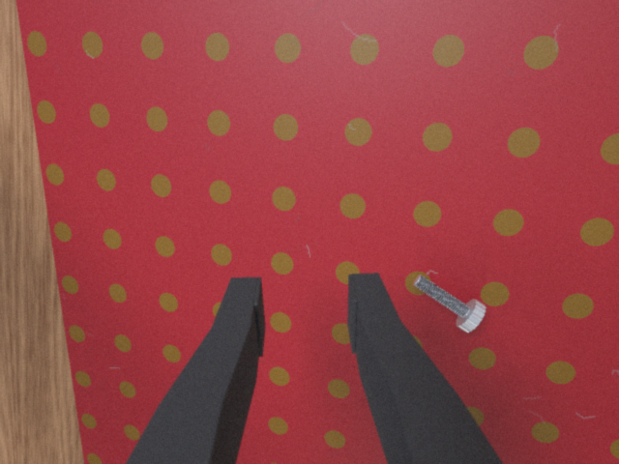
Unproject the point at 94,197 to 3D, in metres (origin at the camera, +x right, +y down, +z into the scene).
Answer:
(-0.117, -0.019, 0.233)

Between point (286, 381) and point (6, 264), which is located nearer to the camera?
point (286, 381)

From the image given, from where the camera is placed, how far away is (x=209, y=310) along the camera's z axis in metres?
0.234

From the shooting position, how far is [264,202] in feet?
0.678

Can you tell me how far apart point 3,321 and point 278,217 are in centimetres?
21.0

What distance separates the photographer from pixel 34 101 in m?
0.225

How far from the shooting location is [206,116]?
0.663ft

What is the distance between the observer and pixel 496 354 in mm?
197

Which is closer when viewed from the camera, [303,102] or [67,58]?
[303,102]

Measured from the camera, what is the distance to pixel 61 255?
0.822 ft

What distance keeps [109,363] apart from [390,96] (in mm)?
227

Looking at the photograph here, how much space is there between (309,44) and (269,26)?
2.0 centimetres

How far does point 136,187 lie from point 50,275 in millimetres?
90

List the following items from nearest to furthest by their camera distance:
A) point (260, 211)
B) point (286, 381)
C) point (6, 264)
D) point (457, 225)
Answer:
point (457, 225) < point (260, 211) < point (286, 381) < point (6, 264)

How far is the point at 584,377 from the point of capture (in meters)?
0.190

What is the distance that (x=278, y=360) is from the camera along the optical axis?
231 mm

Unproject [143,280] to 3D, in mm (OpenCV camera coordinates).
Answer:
(-93, 27, 240)
